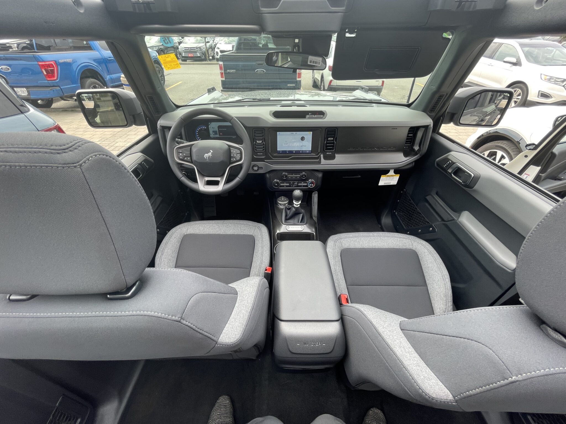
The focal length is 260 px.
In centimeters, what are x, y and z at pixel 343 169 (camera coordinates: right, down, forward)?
(48, -34, 206)

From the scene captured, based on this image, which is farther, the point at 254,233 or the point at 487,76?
the point at 487,76

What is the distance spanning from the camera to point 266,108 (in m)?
1.90

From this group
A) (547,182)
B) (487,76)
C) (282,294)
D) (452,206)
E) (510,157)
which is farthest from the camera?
(487,76)

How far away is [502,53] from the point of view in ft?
18.7

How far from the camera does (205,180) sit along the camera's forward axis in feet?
5.64

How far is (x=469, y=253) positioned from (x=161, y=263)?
1.78 metres

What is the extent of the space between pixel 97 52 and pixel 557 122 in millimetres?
7003

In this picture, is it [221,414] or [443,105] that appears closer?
[221,414]

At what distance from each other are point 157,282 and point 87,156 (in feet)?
1.22

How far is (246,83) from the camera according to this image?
2.04 meters

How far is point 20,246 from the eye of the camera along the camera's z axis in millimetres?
517

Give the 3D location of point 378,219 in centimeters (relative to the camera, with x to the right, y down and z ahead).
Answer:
(97, 7, 264)

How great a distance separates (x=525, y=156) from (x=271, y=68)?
206cm

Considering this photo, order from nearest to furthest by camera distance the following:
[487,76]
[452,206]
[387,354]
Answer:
1. [387,354]
2. [452,206]
3. [487,76]

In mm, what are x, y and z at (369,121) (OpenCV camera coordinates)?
(610, -635, 1838)

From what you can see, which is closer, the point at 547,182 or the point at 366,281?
the point at 366,281

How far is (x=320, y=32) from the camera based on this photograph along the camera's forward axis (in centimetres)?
135

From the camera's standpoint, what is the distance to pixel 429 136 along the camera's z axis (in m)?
1.91

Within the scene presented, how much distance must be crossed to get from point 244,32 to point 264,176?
102cm

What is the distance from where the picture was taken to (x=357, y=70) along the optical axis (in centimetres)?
166

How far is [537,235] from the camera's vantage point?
0.59 meters

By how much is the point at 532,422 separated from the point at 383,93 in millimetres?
2132
